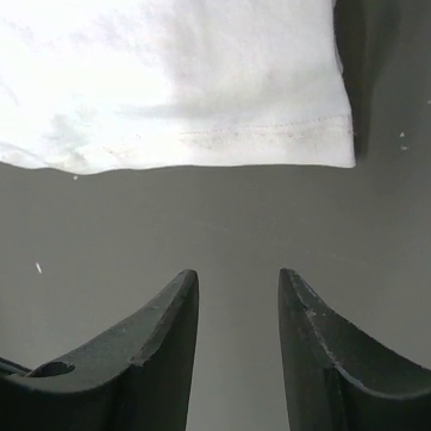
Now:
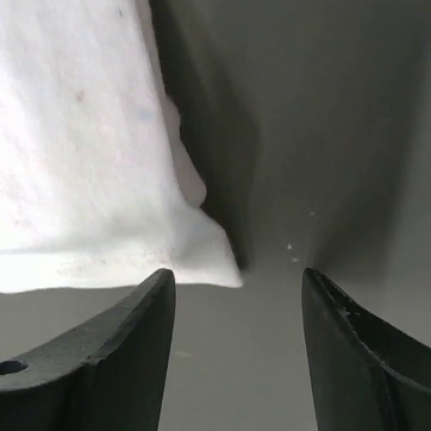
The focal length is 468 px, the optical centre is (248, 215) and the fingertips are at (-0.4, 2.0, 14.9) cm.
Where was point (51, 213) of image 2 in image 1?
[216, 67]
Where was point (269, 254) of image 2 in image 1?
[382, 140]
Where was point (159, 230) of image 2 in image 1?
[299, 98]
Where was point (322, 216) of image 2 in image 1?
out of view
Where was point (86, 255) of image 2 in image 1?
[224, 124]
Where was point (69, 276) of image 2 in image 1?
[201, 149]
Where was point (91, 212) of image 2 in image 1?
[251, 66]
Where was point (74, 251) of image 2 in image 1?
[216, 118]
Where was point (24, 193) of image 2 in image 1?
[197, 49]
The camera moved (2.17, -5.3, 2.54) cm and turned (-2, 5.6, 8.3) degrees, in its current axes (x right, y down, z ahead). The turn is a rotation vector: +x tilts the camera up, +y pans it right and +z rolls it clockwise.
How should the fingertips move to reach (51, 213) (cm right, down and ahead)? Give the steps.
Same point in image 1: (216, 67)
Lens distortion: small
With the camera's turn undone = (216, 67) rotated by (2, -5.6, -8.3) degrees = (146, 56)
Parallax in y = 56 − 213 = -157 px
Pixels from centre = 56 − 215 = -159 px
Depth = (focal length × move down − pixels from centre × move ahead) / parallax = (468 × (-5.3) − (-159) × 2.54) / (-157) = (-2480.4 − (-403.86)) / (-157) = -2076.54 / (-157) = 13.2 cm
Right of the camera = (x − centre x) × depth / focal length = (51 − 248) × 13.2 / 468 = -5.6 cm
Down from the camera = (y − centre y) × depth / focal length = (213 − 215) × 13.2 / 468 = -0.1 cm
From the fingertips = (right, down, depth) − fingertips = (-5.6, -0.1, 13.2) − (-0.4, 2.0, 14.9) = (-5.2, -2.1, -1.7) cm
Between the fingers? no
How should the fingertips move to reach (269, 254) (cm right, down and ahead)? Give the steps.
Same point in image 1: (382, 140)
Lens distortion: small
With the camera's turn undone = (382, 140) rotated by (2, -5.6, -8.3) degrees = (321, 110)
Parallax in y = 110 − 254 = -144 px
Pixels from centre = 110 − 215 = -105 px
Depth = (focal length × move down − pixels from centre × move ahead) / parallax = (468 × (-5.3) − (-105) × 2.54) / (-144) = (-2480.4 − (-266.7)) / (-144) = -2213.7 / (-144) = 15.4 cm
Right of the camera = (x − centre x) × depth / focal length = (269 − 248) × 15.4 / 468 = 0.7 cm
Down from the camera = (y − centre y) × depth / focal length = (254 − 215) × 15.4 / 468 = 1.3 cm
From the fingertips = (right, down, depth) − fingertips = (0.7, 1.3, 15.4) − (-0.4, 2.0, 14.9) = (1.1, -0.7, 0.5) cm
Between the fingers? maybe
